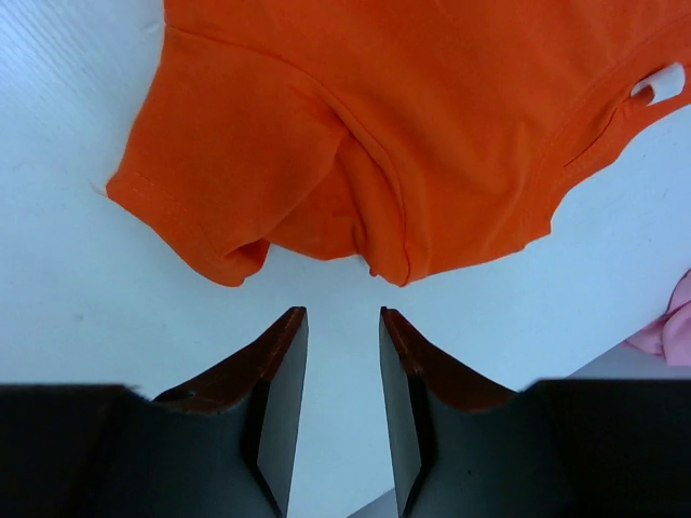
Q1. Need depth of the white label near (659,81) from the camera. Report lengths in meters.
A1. 0.257m

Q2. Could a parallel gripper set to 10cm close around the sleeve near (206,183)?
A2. yes

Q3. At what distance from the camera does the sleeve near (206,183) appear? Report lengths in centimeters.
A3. 19.1cm

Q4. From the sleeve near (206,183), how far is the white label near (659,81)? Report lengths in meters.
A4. 0.273m

